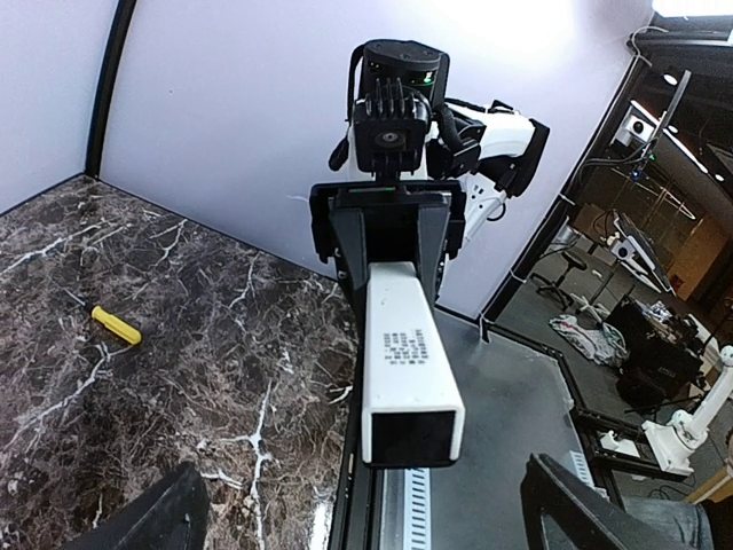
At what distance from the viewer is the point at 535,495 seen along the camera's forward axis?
8.3cm

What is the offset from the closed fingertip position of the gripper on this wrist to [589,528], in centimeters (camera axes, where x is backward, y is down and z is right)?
(3.5, -0.4, 4.4)

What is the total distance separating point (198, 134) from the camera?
748mm

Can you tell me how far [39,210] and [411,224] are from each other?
72.1cm

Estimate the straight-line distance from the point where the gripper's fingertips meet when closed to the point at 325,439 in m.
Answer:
0.42

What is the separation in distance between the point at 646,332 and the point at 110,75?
3.90 m

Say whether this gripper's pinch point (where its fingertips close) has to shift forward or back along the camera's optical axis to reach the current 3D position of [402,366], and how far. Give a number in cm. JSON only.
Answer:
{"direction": "forward", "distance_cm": 3.2}

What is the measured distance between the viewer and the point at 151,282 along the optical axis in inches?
22.58

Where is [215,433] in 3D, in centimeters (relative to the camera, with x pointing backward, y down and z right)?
(-41.9, 18.5, -16.7)

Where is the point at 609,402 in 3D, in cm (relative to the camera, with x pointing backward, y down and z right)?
(-253.6, 99.0, 198.3)

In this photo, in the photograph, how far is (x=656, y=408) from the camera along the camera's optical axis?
8.383 ft

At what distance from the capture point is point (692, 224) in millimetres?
3538

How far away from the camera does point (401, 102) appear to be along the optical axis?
0.17 meters

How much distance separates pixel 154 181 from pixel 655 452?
4.432 ft

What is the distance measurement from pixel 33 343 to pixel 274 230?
548 mm

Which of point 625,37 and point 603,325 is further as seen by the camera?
point 603,325

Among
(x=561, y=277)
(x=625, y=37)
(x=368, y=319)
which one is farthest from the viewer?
(x=561, y=277)

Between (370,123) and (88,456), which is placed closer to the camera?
(370,123)

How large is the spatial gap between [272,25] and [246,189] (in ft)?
1.13

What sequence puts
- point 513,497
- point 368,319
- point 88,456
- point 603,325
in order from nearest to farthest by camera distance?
1. point 368,319
2. point 88,456
3. point 513,497
4. point 603,325

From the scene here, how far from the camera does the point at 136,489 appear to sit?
1.044 feet

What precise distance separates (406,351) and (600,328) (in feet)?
13.51

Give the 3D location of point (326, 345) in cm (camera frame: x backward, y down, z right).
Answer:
(-63.4, 11.2, -4.9)

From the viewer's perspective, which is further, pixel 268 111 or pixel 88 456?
pixel 268 111

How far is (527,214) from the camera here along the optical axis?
0.77 metres

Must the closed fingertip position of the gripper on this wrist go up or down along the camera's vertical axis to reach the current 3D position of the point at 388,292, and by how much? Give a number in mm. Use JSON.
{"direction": "up", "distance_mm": 46}

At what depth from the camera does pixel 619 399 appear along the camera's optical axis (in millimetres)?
2629
